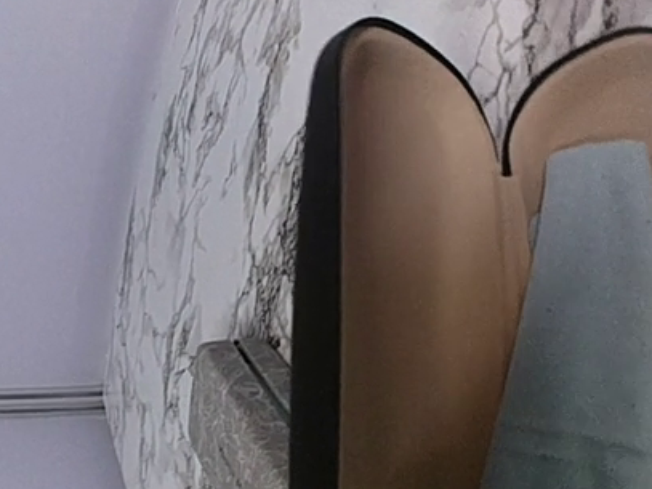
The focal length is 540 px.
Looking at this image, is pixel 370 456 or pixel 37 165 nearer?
pixel 370 456

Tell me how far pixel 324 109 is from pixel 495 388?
7.8cm

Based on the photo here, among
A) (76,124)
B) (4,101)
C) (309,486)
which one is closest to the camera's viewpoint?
(309,486)

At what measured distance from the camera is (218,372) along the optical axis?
0.768 feet

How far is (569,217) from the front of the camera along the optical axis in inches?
4.81

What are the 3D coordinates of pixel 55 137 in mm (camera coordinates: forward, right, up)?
(497, -274, 111)

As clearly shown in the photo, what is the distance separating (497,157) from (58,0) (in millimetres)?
452

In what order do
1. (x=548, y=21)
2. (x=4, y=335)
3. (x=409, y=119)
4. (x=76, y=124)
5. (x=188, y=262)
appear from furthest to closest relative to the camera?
(x=4, y=335), (x=76, y=124), (x=188, y=262), (x=548, y=21), (x=409, y=119)

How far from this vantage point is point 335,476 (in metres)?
0.077

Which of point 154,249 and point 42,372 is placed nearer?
point 154,249

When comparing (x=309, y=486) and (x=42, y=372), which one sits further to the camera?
(x=42, y=372)

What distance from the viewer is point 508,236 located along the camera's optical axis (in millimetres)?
136

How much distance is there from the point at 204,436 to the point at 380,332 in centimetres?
17.8

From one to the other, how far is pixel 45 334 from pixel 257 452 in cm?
54.2

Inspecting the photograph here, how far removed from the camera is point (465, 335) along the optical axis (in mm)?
122

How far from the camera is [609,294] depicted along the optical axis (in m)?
0.110

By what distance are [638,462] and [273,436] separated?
5.51 inches

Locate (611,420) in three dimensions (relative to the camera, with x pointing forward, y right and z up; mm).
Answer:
(101, 62, -37)

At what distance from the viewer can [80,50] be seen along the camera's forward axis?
460mm

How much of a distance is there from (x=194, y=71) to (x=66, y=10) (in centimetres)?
16.9

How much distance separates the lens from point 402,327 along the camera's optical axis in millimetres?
109

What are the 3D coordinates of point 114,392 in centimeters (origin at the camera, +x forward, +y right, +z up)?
(59.4, -25.1, -17.4)

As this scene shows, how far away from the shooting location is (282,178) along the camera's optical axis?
26.6 cm
